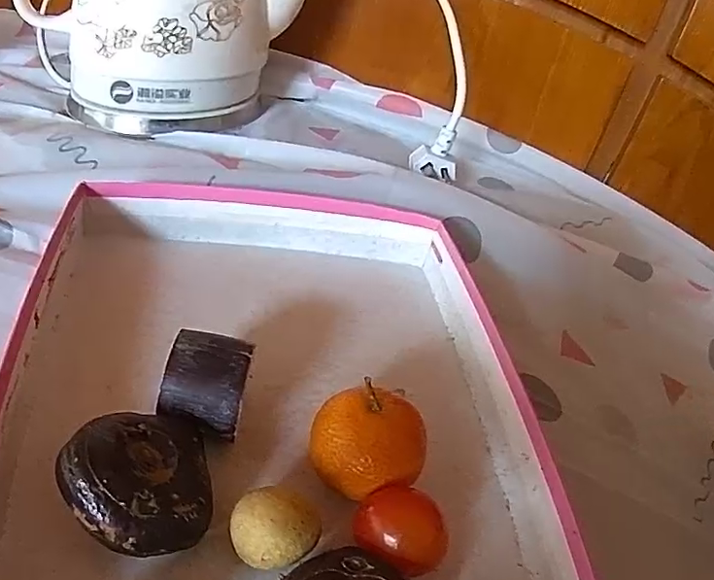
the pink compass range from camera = not found
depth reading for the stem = 7.4 inches
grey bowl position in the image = not in the image
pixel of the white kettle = (177, 36)
